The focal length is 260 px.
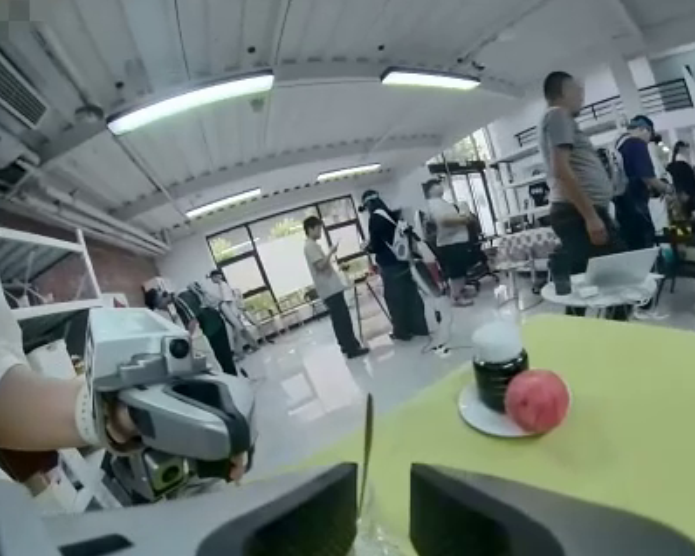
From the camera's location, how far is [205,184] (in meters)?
3.649

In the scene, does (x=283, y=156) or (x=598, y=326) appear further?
(x=283, y=156)

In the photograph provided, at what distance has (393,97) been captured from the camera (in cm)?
302.0

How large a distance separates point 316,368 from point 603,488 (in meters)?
2.919

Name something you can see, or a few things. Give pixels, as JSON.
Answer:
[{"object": "cup", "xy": [369, 553]}]

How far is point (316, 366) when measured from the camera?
2.888 metres

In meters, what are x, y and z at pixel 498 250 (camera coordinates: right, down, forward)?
(1.878, -0.403, 3.036)

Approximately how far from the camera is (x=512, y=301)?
2.817m

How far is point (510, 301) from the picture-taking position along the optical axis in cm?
283.9

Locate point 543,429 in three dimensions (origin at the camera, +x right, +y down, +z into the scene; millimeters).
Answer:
(200, 148, 194)

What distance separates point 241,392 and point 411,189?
517.2 cm

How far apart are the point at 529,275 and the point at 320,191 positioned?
3.857 metres

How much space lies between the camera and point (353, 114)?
3.278 meters

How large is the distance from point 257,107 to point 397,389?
10.107ft

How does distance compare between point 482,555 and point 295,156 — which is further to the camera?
point 295,156

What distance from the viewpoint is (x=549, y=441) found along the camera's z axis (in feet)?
0.654

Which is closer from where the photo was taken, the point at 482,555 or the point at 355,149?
the point at 482,555

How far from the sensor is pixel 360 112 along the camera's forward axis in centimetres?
327.5
